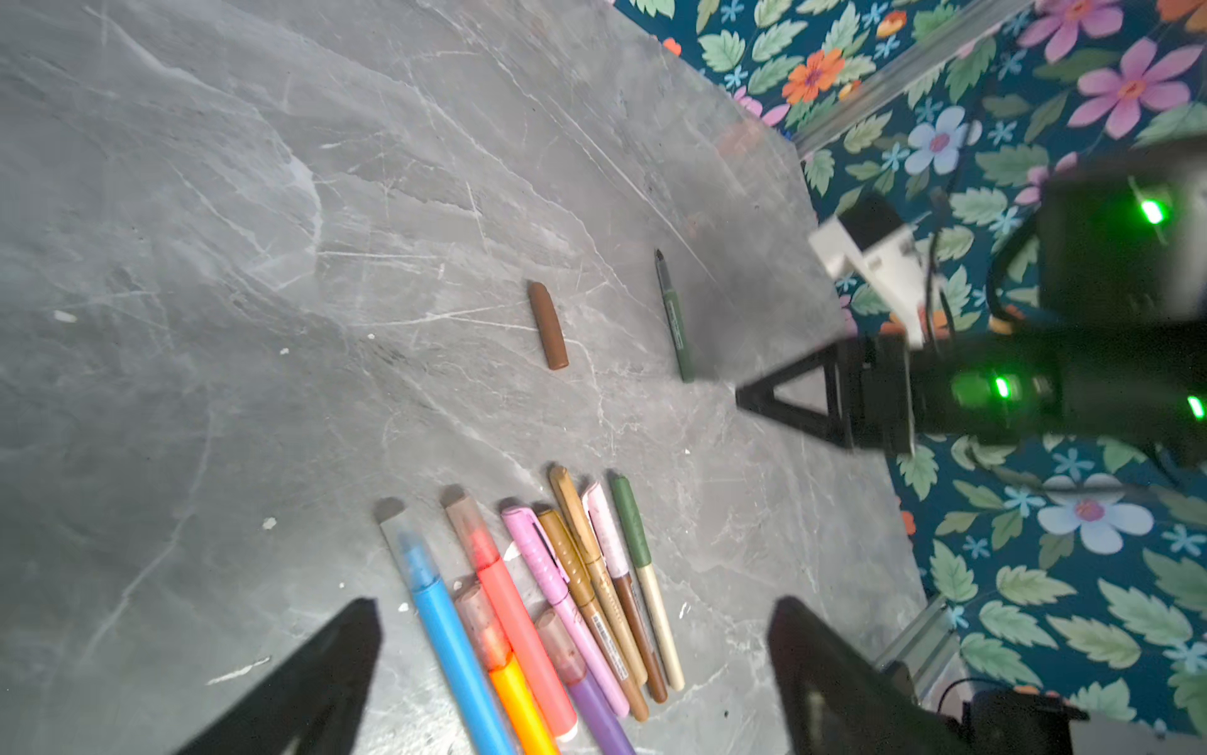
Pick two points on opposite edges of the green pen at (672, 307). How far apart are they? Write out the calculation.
True size ≈ 12.2 cm
Endpoints: (659, 250), (690, 382)
Apparent size = √((690 − 659)² + (382 − 250)²) = 136 px
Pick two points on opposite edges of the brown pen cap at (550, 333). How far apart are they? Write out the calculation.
True size ≈ 5.9 cm
Endpoints: (536, 282), (560, 368)
Apparent size = √((560 − 536)² + (368 − 282)²) = 89 px
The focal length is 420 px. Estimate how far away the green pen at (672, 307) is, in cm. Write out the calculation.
Distance = focal length × true size ÷ apparent size = 420 × 12.2 ÷ 136 = 37.7 cm
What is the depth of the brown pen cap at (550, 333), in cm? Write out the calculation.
Distance = focal length × true size ÷ apparent size = 420 × 5.9 ÷ 89 = 27.8 cm
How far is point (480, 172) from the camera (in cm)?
30.1
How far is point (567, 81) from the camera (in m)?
0.393
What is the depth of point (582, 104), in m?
0.397
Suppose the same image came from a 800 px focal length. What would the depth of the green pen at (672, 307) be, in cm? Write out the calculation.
Distance = focal length × true size ÷ apparent size = 800 × 12.2 ÷ 136 = 71.8 cm
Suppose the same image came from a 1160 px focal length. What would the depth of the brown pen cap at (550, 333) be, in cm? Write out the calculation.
Distance = focal length × true size ÷ apparent size = 1160 × 5.9 ÷ 89 = 76.9 cm
